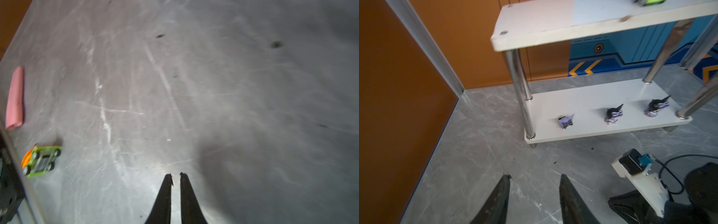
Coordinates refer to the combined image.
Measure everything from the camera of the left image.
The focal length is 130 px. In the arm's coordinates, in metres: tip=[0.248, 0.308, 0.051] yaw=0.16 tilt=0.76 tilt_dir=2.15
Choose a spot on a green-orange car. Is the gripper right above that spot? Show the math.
Green-orange car: pixel (40, 161)
Spot straight below the gripper: (187, 168)
Offset right in the image ≈ -0.217 m
Offset up in the image ≈ -0.001 m
Image right, in the arm's axes = (cos(yaw), sin(yaw)) = (cos(0.16), sin(0.16)) = (0.987, 0.159)
Image up, in the arm's axes = (-sin(yaw), cos(yaw)) = (-0.159, 0.987)
Move = offset right × image right + offset up × image up = -0.217 × (0.987, 0.159) + (-0.001) × (-0.159, 0.987) = (-0.214, -0.035) m
New position = tip + move = (0.248, 0.308) + (-0.214, -0.035) = (0.034, 0.273) m
Distance to move = √((-0.214)² + (-0.035)²) = 0.217 m
Lined up (within 0.02 m)? 0.217 ≥ 0.02, so no
